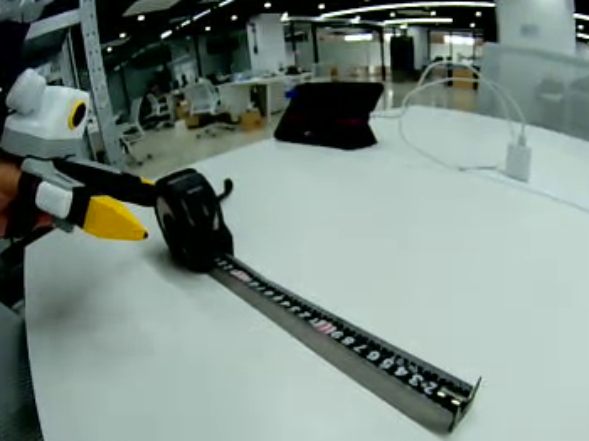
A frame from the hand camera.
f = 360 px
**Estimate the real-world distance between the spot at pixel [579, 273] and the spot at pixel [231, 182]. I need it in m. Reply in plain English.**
The spot at pixel [579, 273] and the spot at pixel [231, 182] are 0.445 m apart.

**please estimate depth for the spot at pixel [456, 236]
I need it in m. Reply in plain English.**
The image puts the spot at pixel [456, 236] at a depth of 0.309 m.

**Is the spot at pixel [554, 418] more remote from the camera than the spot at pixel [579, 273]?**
No

